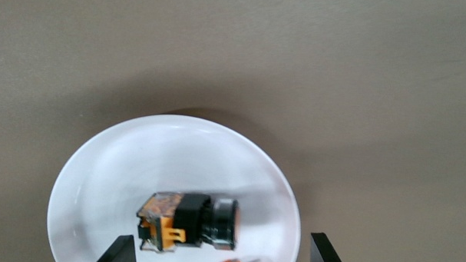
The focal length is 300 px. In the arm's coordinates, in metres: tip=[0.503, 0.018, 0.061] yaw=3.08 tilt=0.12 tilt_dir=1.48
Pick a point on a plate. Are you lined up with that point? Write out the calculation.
Plate: at (94, 183)
Spot straight below the gripper: (225, 206)
Gap right in the picture ≈ -0.100 m
Gap up in the picture ≈ 0.007 m
Picture right, in the arm's axes = (cos(yaw), sin(yaw)) = (cos(3.08), sin(3.08)) = (-0.998, 0.062)
Picture up, in the arm's axes = (-sin(yaw), cos(yaw)) = (-0.062, -0.998)
Move = gap right × picture right + gap up × picture up = -0.100 × (-0.998, 0.062) + 0.007 × (-0.062, -0.998) = (0.099, -0.013) m
New position = tip + move = (0.503, 0.018) + (0.099, -0.013) = (0.602, 0.005) m
Length of the move = √(0.099² + (-0.013)²) = 0.100 m
Lined up (within 0.02 m)? 0.100 ≥ 0.02, so no
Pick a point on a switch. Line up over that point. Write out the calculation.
Switch: at (187, 220)
Spot straight below the gripper: (225, 206)
Gap right in the picture ≈ -0.025 m
Gap up in the picture ≈ -0.007 m
Picture right, in the arm's axes = (cos(yaw), sin(yaw)) = (cos(3.08), sin(3.08)) = (-0.998, 0.062)
Picture up, in the arm's axes = (-sin(yaw), cos(yaw)) = (-0.062, -0.998)
Move = gap right × picture right + gap up × picture up = -0.025 × (-0.998, 0.062) + (-0.007) × (-0.062, -0.998) = (0.025, 0.005) m
New position = tip + move = (0.503, 0.018) + (0.025, 0.005) = (0.528, 0.023) m
Length of the move = √(0.025² + 0.005²) = 0.025 m
Already lined up (within 0.02 m)? 0.025 ≥ 0.02, so no
